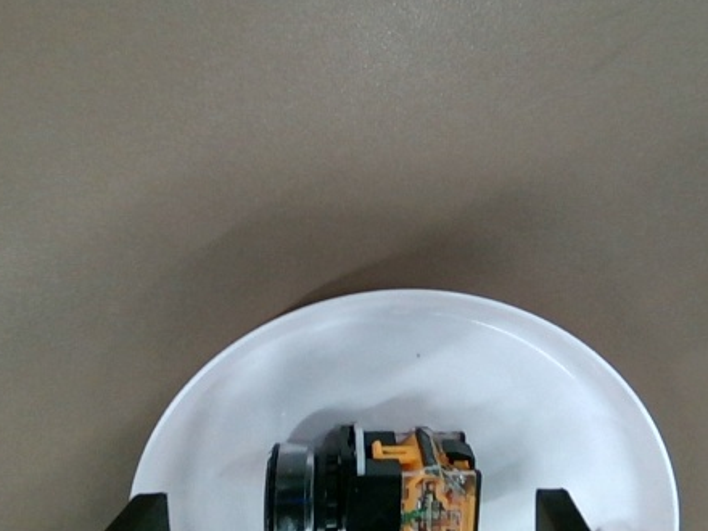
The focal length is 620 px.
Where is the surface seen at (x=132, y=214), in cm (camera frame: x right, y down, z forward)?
(-7.1, -1.6, 20.4)

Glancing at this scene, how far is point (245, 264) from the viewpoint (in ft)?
0.678

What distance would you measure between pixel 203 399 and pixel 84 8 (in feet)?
0.414

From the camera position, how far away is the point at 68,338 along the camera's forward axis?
0.214 m

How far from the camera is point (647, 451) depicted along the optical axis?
20.6 cm

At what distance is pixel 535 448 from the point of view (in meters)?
0.214

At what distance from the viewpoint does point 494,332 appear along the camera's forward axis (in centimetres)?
20.3

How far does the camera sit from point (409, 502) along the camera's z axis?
0.191 m

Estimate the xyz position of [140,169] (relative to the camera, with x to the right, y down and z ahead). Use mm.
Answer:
(-67, -30, 201)

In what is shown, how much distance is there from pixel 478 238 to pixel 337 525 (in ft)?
0.334

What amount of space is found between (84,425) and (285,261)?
9.3 centimetres

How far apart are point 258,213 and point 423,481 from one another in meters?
0.100

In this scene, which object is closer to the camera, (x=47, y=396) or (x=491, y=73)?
(x=491, y=73)

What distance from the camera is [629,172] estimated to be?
0.197 meters

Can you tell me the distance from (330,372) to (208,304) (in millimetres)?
46

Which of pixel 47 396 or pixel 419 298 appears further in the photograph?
pixel 47 396

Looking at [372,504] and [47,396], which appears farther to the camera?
[47,396]

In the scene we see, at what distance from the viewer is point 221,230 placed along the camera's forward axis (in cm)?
20.5

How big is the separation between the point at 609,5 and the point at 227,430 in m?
0.183

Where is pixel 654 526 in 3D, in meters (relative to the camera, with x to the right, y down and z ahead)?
(0.106, 0.092, 0.210)

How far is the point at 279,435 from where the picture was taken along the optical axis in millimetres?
213
